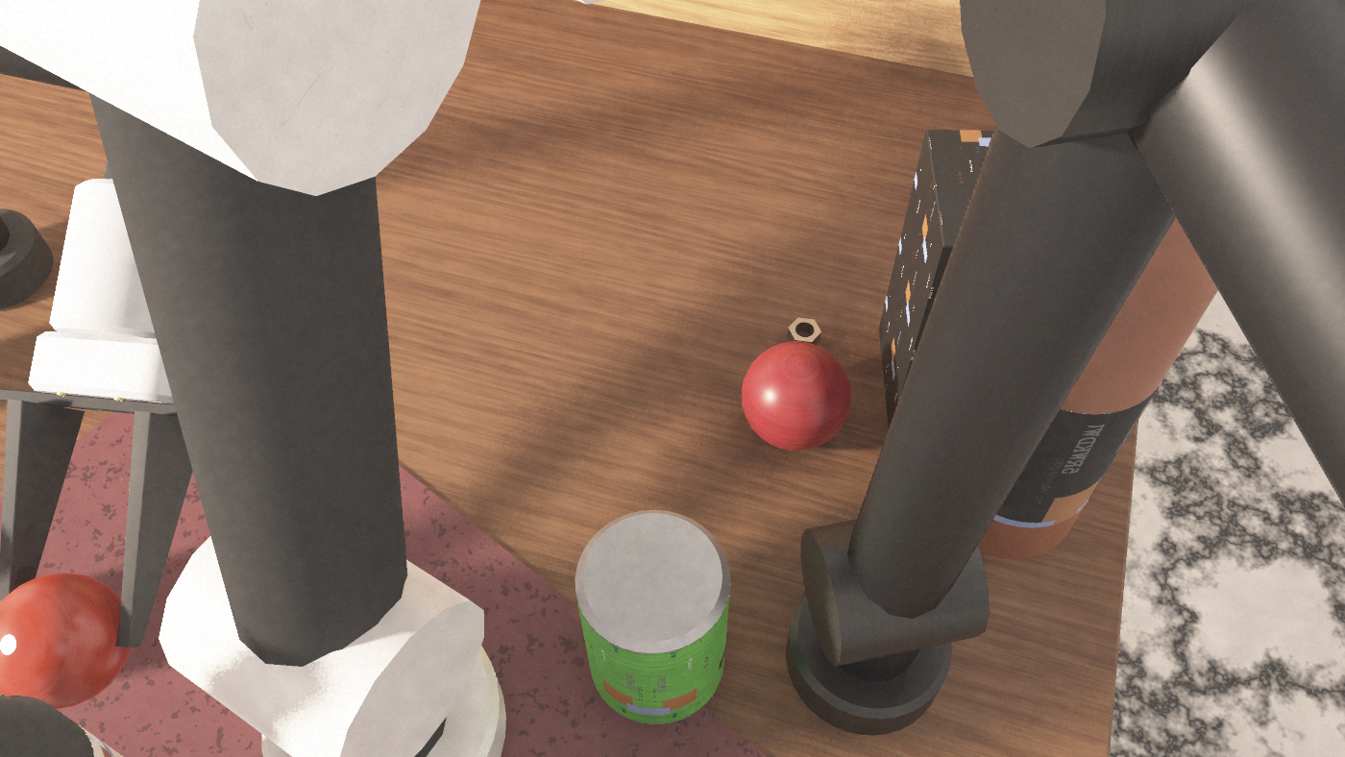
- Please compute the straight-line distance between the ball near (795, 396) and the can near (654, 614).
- 18 cm
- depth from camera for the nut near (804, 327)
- 74 cm
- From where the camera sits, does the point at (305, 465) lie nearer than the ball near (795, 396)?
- Yes
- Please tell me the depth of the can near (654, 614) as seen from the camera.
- 51 cm
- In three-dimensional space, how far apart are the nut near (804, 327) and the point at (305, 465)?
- 44 cm
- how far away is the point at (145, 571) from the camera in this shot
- 52 cm
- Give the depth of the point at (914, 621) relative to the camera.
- 50 cm
